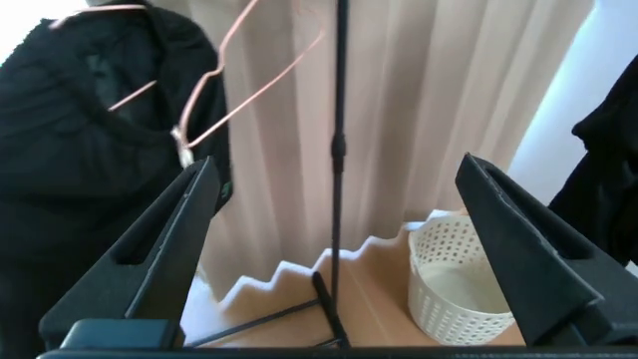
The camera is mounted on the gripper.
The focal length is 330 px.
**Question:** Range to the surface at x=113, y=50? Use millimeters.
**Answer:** 513

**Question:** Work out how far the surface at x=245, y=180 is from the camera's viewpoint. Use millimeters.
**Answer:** 994

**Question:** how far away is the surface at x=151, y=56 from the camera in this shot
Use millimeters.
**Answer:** 554

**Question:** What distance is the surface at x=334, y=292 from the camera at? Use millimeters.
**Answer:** 1081

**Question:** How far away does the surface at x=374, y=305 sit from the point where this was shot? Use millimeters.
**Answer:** 1247

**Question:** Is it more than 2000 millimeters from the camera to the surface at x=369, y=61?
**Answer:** Nope

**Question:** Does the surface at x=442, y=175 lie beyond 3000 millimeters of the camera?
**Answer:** Nope

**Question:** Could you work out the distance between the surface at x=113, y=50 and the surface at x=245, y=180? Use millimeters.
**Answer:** 534

